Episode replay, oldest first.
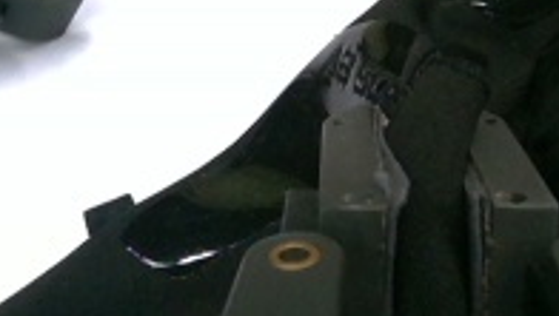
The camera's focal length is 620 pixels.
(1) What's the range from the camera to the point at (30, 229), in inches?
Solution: 6.9 inches
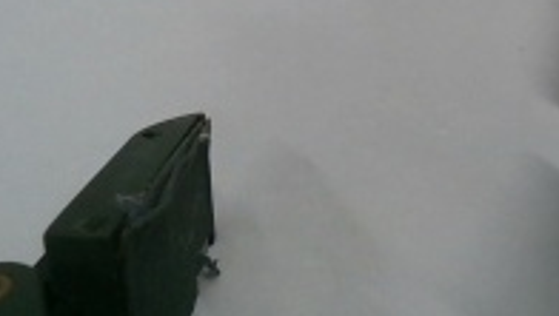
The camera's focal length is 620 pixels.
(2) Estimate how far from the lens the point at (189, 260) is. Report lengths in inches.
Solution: 3.3 inches
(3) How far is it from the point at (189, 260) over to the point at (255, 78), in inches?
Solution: 2.0 inches
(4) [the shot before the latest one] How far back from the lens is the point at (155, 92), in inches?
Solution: 7.4 inches
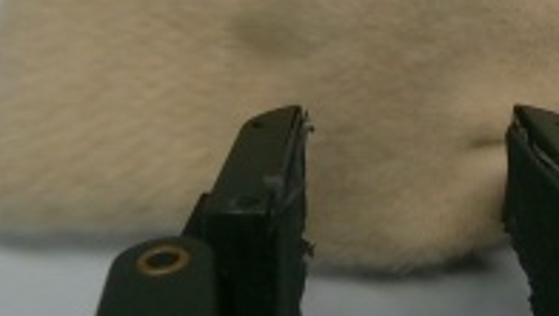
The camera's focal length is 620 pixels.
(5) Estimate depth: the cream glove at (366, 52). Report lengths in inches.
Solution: 4.6 inches
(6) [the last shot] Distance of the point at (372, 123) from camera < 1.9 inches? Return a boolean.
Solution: false
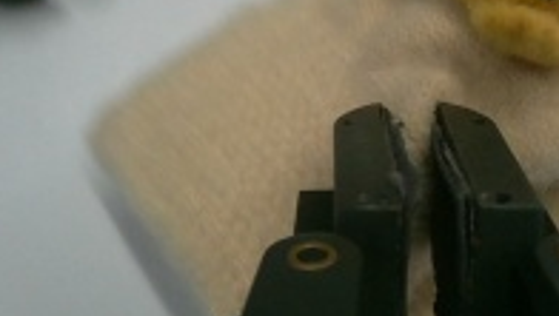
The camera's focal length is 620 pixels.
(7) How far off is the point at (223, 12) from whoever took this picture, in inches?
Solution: 7.3 inches
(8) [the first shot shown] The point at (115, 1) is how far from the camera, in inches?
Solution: 8.2 inches
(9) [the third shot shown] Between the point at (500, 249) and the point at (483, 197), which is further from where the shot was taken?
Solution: the point at (500, 249)
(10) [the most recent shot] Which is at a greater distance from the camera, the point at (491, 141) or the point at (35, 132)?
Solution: the point at (35, 132)
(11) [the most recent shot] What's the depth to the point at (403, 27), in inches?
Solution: 5.7 inches
